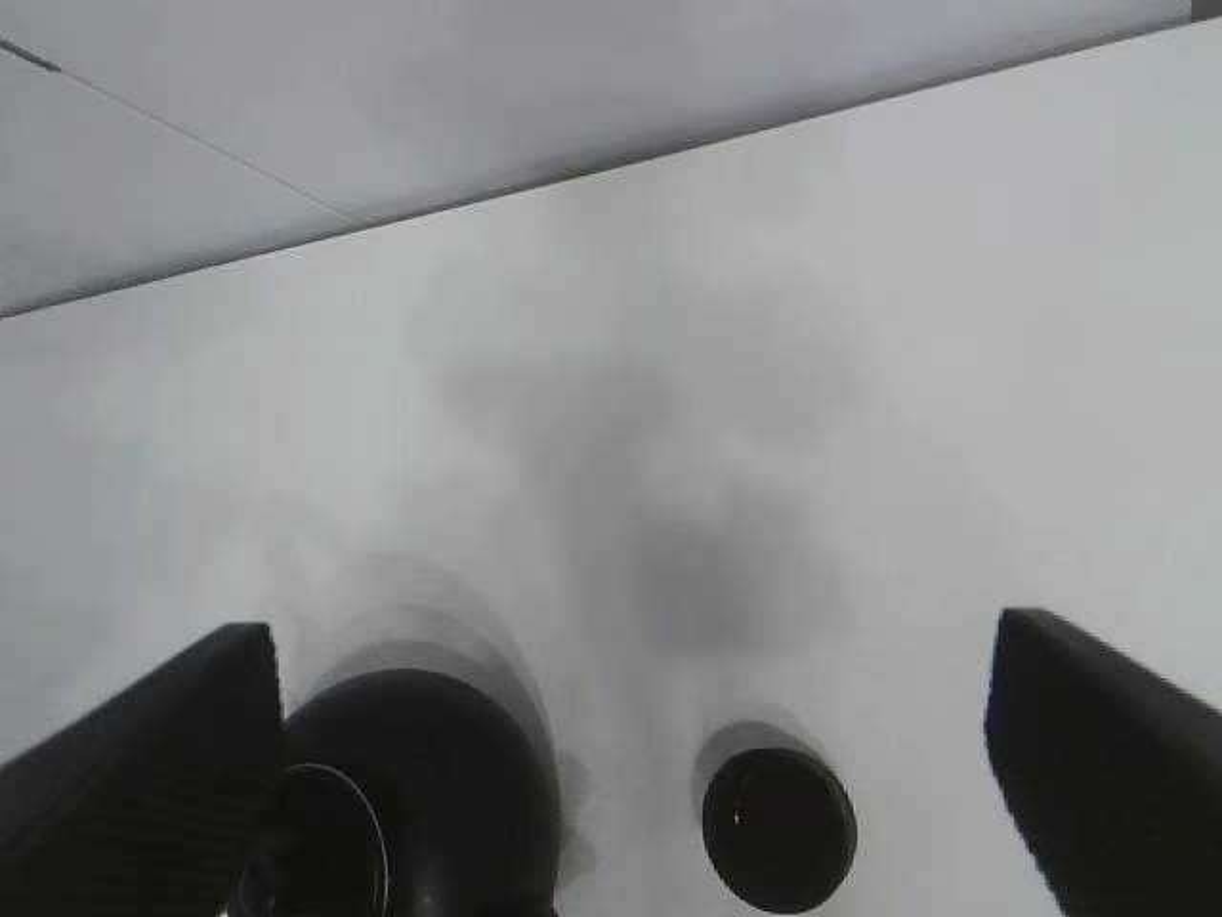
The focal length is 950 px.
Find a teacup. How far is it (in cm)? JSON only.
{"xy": [778, 828], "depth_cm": 32.9}
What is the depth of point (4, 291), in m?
0.57
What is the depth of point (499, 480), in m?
0.42
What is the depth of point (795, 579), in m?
0.36
